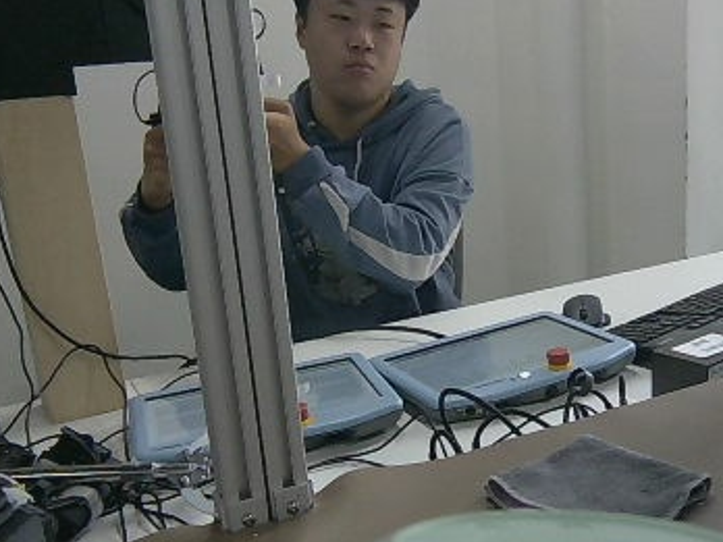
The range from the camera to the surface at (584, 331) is 1.29 m.
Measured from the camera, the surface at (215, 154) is 0.65 m away.
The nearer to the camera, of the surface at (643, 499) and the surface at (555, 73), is the surface at (643, 499).
